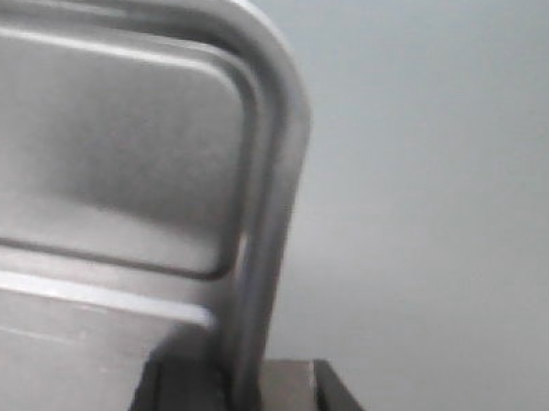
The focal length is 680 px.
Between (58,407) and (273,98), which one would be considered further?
(58,407)

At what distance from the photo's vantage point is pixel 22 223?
115mm

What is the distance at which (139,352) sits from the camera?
0.391 feet

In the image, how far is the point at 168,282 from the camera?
0.117 meters

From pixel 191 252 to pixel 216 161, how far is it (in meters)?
0.017

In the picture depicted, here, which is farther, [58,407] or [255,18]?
[58,407]

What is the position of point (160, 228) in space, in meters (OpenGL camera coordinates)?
(-0.019, -0.004, -0.113)

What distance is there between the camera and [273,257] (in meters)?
0.111

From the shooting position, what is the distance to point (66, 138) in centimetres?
10.8

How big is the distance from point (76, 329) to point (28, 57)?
0.157 feet

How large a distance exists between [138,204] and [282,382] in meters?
0.037

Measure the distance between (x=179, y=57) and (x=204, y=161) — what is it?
0.017 m

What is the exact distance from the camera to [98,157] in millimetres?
109

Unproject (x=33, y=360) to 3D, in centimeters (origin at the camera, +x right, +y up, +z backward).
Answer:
(-4.5, -2.9, -12.3)

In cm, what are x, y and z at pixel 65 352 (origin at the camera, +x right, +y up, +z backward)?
(-3.8, -2.7, -12.2)

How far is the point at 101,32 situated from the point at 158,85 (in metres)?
0.012

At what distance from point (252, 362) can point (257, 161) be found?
0.108ft

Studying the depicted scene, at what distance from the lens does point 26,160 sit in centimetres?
11.0

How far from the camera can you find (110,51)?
0.338 feet

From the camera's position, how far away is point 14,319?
120mm
